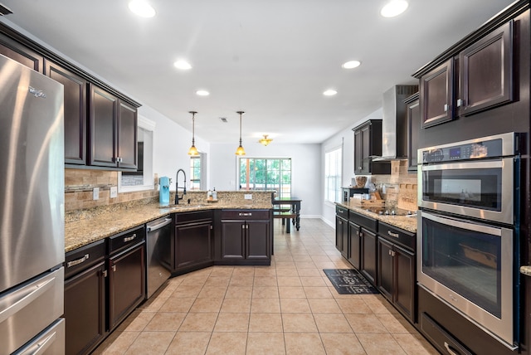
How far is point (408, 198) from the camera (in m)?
3.53
